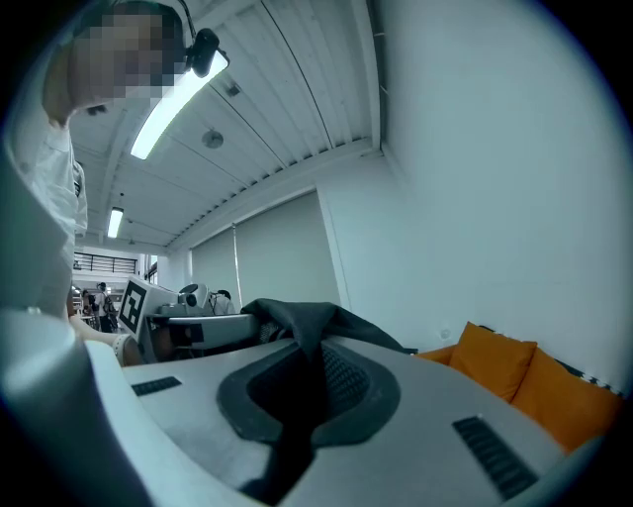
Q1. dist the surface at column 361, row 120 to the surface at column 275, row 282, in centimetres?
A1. 238.2 cm

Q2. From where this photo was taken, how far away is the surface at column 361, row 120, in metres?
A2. 1.403 m

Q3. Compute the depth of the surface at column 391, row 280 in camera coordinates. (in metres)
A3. 1.458 m

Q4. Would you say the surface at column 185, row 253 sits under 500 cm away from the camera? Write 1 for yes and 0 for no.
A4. 1

